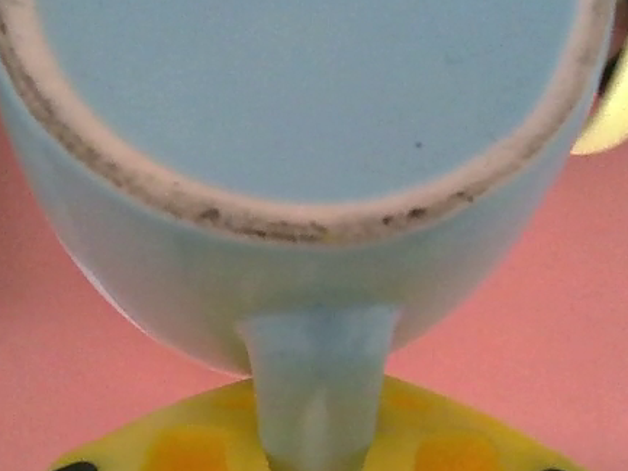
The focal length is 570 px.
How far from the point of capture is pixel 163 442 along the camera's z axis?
0.233 feet

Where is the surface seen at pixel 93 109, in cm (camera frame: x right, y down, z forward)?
(-1.8, -1.0, 4.5)

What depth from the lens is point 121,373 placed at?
0.156 m

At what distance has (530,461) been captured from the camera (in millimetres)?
66

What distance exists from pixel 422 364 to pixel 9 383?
11.4 centimetres

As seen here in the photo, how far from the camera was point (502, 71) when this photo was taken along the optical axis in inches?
1.83

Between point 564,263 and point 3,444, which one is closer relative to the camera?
point 3,444

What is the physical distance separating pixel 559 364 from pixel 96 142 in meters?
0.162

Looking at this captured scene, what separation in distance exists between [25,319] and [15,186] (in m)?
0.037

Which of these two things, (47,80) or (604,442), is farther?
(604,442)

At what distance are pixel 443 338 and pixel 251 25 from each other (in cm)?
13.7

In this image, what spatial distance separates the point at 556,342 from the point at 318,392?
0.438 ft

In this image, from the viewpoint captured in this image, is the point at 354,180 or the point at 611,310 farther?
the point at 611,310

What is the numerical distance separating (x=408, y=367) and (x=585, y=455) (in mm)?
60

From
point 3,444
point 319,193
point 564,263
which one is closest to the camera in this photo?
point 319,193

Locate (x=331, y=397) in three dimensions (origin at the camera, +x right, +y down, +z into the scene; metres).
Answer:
(0.002, 0.017, 0.061)

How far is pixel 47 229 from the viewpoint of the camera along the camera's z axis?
0.157m

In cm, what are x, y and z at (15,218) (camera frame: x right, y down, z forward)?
(-8.3, -0.5, 15.6)

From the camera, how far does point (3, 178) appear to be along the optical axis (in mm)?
157

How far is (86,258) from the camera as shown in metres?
0.060

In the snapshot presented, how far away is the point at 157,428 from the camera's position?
0.073 metres

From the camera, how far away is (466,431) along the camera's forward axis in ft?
0.238

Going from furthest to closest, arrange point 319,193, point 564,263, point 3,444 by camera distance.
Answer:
point 564,263 > point 3,444 > point 319,193
